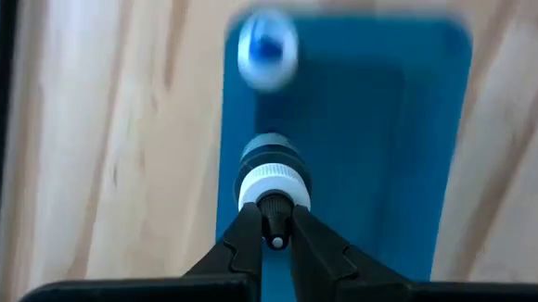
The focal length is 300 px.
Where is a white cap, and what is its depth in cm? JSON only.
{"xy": [273, 177], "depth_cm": 11.4}
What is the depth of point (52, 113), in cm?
26.4
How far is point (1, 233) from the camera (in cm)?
29.0
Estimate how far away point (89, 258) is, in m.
0.280
